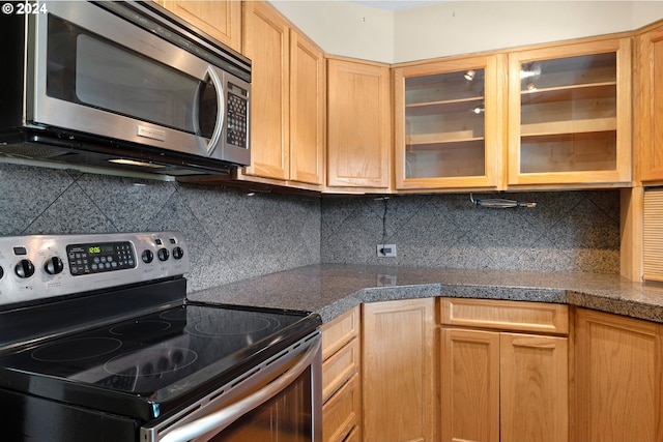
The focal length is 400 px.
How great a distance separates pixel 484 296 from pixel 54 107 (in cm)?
170

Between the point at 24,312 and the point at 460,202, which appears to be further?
the point at 460,202

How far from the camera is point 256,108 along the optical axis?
1554mm

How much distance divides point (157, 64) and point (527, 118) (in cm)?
182

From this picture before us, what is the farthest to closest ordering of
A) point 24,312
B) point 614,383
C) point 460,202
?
point 460,202, point 614,383, point 24,312

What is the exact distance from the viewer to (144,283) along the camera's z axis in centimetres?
128

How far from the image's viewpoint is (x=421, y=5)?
2221 mm

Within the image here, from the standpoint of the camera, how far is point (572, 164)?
2020mm

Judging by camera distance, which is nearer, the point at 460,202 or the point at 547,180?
the point at 547,180

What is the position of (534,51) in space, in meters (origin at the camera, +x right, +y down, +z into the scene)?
(1.02, -0.86, 2.01)

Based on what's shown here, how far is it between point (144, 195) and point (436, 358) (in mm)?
1468

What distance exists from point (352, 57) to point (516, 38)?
85cm

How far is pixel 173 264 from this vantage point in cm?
138

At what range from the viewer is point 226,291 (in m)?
1.65

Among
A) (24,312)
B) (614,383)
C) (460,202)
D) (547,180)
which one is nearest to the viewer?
(24,312)

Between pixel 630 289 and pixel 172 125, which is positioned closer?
pixel 172 125

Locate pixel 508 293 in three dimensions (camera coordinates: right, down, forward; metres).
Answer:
(0.78, 0.32, 1.77)

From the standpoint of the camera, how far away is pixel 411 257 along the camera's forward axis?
2.52 metres

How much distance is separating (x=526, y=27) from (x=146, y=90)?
1.90 m

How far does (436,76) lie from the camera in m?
2.23

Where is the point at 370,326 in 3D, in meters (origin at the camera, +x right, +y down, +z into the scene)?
(0.17, 0.47, 1.78)

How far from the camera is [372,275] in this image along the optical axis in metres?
2.12

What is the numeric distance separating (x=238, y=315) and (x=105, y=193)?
22.8 inches
